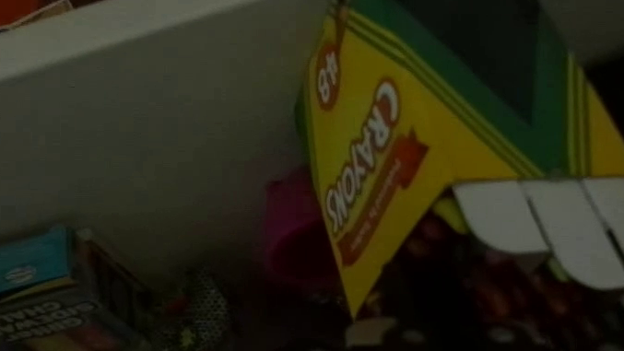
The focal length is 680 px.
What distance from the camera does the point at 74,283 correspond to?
254 millimetres

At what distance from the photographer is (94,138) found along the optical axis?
0.764ft

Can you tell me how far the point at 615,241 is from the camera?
155 mm

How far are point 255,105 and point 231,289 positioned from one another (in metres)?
0.10

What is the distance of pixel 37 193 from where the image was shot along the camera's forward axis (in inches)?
9.77

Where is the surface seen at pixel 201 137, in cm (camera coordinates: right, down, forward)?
(-4.0, -1.4, 24.6)

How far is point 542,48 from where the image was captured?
186mm

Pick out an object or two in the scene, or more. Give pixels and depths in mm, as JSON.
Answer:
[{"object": "sidewalk chalk box", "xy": [11, 300], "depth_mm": 255}, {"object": "yellow-and-green crayon box", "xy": [434, 111], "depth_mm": 163}, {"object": "crayons", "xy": [526, 290], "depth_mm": 162}, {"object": "cabinet shelf", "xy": [148, 117], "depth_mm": 231}]

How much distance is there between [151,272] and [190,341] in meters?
0.04

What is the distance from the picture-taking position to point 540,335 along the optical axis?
17.0 cm

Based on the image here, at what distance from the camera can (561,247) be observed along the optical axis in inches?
5.89

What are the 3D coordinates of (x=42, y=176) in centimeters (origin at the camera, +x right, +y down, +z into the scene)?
(-9.7, 0.0, 24.1)

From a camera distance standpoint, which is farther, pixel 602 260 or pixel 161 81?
pixel 161 81

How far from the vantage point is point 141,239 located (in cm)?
28.9

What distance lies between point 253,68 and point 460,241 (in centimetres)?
9.9

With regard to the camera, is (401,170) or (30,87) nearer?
(401,170)

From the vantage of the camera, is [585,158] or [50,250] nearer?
[585,158]

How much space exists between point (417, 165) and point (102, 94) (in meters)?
0.11
